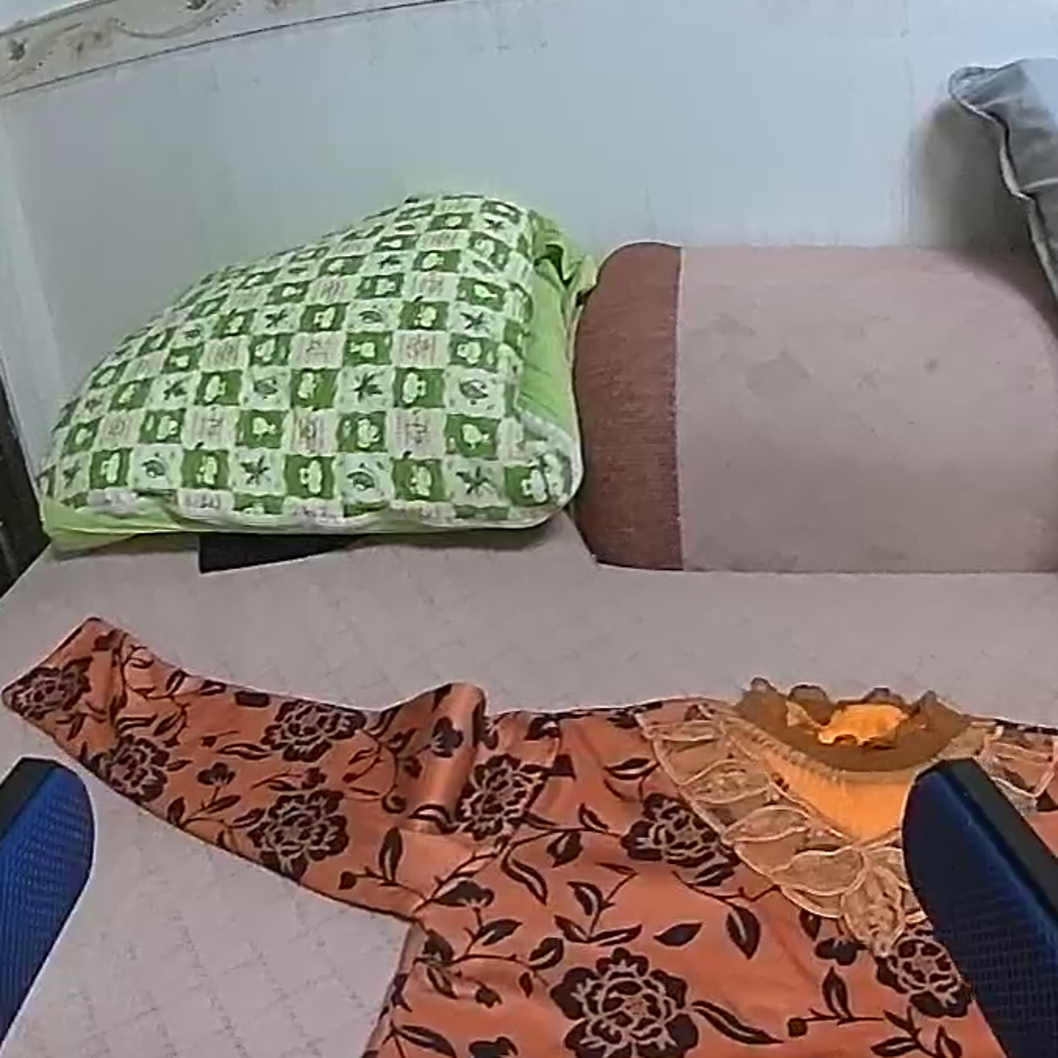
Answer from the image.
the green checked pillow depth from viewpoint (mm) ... 816
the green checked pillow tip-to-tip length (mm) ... 480
